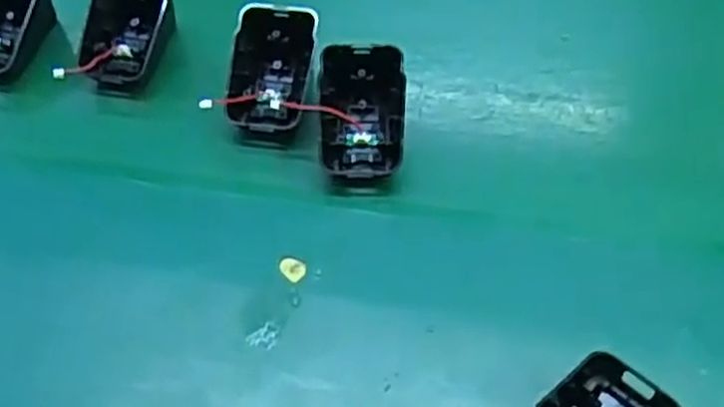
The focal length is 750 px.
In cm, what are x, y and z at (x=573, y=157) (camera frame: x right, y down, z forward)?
(11.3, -2.5, 40.2)

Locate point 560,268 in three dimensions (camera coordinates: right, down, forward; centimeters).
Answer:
(9.6, 3.1, 36.2)

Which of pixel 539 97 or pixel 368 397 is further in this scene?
pixel 539 97

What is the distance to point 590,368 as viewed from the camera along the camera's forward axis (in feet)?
1.00

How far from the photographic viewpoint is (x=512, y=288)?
355mm

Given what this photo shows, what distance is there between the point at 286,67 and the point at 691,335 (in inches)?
9.80

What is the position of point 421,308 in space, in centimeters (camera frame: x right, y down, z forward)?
(2.7, 4.8, 34.5)

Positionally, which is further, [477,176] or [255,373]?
[477,176]

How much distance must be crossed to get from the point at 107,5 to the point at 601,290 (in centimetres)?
31.4

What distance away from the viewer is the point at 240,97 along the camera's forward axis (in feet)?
1.33

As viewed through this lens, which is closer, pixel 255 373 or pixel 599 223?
pixel 255 373

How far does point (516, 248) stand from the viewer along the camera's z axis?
371 millimetres

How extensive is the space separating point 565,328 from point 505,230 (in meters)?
0.06

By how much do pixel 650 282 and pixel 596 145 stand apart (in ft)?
0.28

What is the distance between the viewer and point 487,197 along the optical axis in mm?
394

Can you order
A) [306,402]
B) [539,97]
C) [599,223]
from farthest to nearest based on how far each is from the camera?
1. [539,97]
2. [599,223]
3. [306,402]

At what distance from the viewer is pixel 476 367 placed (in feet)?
1.08

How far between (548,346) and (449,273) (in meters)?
0.06

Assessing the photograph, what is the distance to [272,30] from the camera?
41.2cm

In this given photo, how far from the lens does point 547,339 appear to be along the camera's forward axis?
1.106ft

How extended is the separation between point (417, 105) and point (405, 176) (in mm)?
45

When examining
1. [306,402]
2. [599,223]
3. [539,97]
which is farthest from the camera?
[539,97]

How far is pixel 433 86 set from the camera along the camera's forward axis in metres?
0.43
